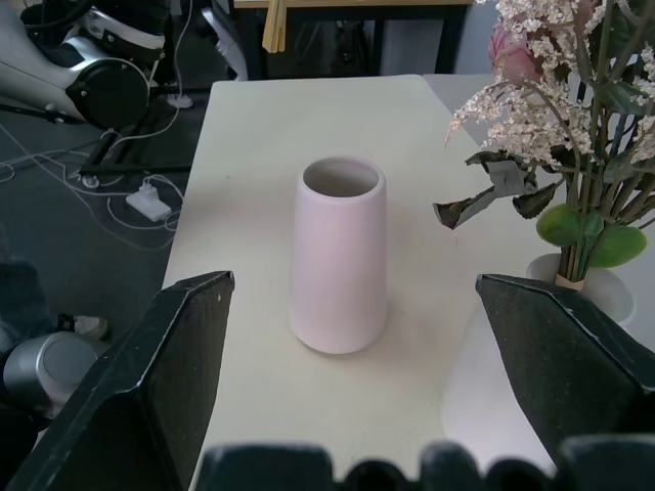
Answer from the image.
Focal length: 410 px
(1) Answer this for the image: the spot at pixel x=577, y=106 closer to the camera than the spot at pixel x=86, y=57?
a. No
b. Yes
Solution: b
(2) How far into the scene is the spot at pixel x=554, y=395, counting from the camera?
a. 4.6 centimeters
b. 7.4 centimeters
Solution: b
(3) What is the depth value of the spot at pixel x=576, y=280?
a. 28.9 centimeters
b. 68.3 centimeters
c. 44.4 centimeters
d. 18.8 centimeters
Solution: d
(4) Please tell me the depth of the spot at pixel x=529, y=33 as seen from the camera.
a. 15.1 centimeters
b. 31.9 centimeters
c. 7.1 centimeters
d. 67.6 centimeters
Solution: a
